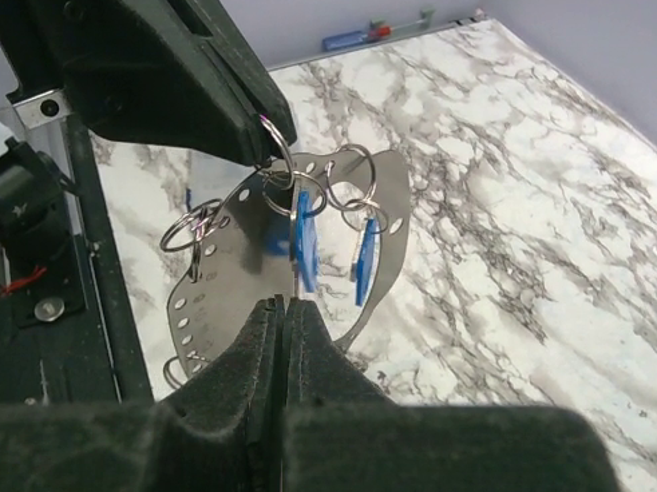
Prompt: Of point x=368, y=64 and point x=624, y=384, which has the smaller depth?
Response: point x=624, y=384

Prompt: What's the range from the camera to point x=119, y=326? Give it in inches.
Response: 21.2

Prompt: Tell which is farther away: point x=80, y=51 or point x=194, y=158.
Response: point x=194, y=158

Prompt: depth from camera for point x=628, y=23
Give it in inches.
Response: 28.3

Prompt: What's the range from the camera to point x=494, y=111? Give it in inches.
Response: 30.1

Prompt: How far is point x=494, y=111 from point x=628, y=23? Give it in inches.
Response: 8.1

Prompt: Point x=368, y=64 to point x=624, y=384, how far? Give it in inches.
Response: 22.5

